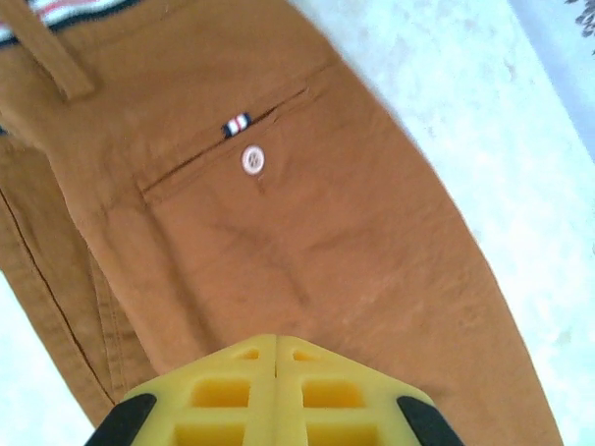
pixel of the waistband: (56, 8)
